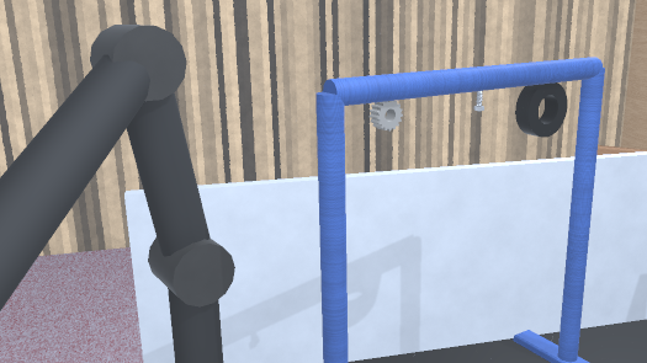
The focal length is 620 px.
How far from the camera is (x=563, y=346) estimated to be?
797 mm

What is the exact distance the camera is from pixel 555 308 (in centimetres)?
106.8

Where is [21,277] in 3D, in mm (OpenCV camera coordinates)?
(-202, 64, 427)

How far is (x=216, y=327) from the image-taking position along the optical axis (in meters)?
0.684

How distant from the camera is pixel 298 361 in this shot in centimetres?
99.5

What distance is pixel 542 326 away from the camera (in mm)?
1073

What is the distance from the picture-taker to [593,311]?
108.7cm

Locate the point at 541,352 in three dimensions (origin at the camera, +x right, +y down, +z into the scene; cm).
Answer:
(29.3, 23.0, 82.9)

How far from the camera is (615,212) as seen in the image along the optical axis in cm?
104.2

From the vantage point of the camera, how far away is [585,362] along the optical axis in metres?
0.796

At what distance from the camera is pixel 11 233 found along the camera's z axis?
42.1 centimetres

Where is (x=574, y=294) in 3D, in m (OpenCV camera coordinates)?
(0.315, 0.142, 0.773)
